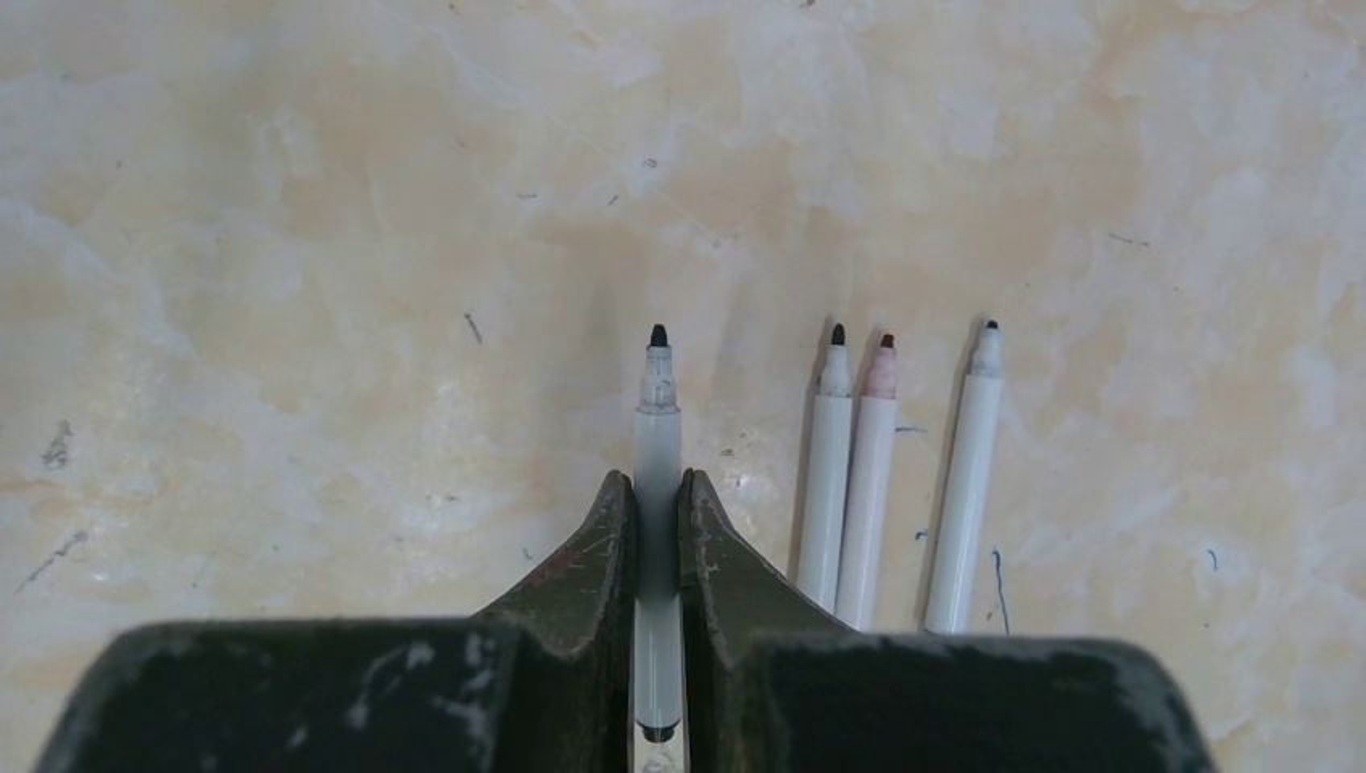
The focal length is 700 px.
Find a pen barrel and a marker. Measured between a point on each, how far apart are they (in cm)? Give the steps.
Pen barrel: pixel (656, 466), depth: about 14.1 cm
Marker: pixel (980, 406), depth: about 17.6 cm
Difference across the image: about 8.1 cm
Depth difference = 17.6 - 14.1 = 3.5 cm
Distance = sqrt(difference across the image^2 + depth difference^2) = sqrt(8.1^2 + 3.5^2) = 8.8 cm
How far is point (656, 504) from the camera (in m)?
0.125
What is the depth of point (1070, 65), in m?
0.177
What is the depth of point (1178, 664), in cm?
19.7
